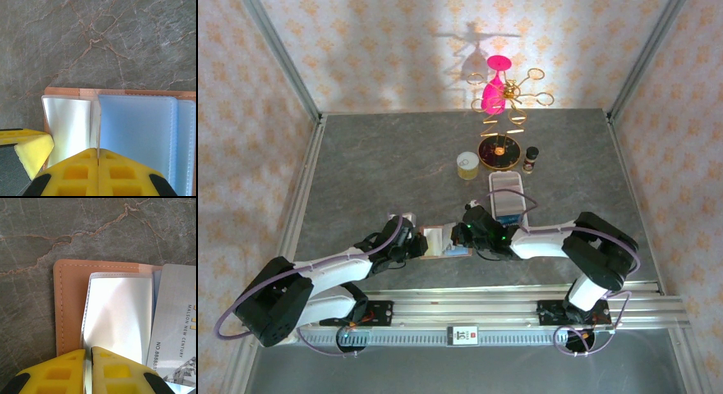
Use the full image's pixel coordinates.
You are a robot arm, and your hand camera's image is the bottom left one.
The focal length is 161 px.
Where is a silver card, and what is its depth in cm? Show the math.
Position in the image: (186, 320)
Opposite edges: (182, 265), (182, 384)
Size in pixels = 384 - 265 = 119 px
Actual size ≈ 8.5 cm
Distance from the camera = focal length * actual size / size in pixels = 161 * 8.5 / 119 = 11.5 cm
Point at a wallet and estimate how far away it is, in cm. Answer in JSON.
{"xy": [70, 300], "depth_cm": 9.2}
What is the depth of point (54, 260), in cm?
9.0
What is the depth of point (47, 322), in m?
0.09
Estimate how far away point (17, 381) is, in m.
0.06
